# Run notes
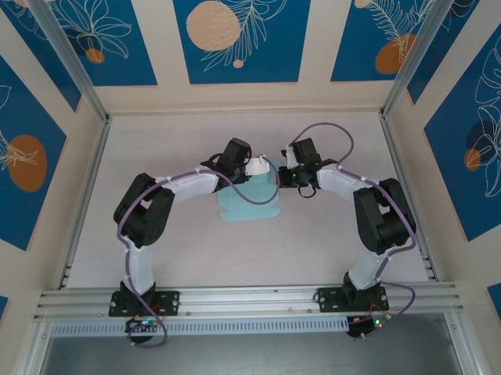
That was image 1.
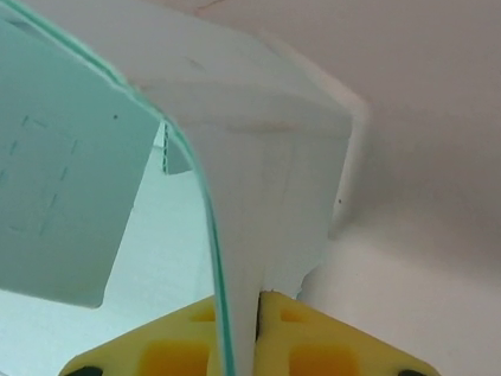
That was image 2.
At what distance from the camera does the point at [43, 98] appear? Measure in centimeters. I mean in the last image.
12.5
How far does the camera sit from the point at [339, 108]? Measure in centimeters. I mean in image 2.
13.5
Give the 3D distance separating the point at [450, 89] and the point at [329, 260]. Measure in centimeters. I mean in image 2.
6.0
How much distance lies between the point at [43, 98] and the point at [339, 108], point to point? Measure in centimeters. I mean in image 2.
8.3
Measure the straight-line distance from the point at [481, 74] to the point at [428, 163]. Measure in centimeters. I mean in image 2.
2.8
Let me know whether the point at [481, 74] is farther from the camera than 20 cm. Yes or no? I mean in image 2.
no
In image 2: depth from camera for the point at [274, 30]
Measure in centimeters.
14.7
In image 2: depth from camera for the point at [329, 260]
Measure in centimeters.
14.2
